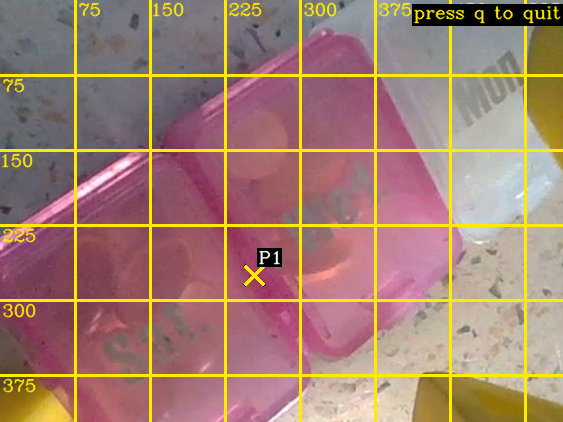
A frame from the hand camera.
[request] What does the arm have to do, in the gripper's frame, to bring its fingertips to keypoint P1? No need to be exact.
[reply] 0 in right; 1 in up; 0 in back
